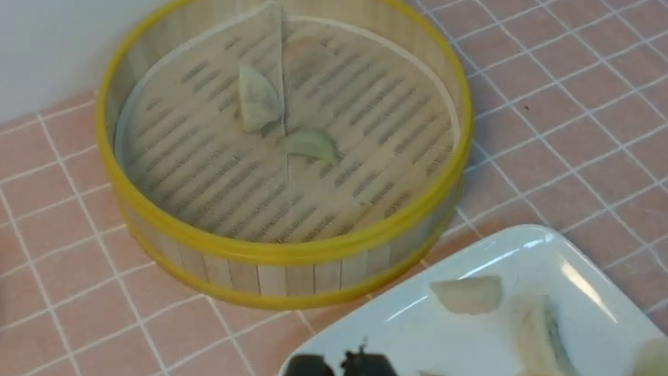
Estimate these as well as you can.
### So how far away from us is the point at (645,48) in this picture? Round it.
70 centimeters

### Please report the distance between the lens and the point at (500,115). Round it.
65 centimeters

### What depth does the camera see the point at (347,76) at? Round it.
63 centimeters

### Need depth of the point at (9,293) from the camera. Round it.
55 centimeters

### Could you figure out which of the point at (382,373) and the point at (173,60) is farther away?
The point at (173,60)

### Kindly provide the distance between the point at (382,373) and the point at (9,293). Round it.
50 centimeters

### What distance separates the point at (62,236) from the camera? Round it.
57 centimeters

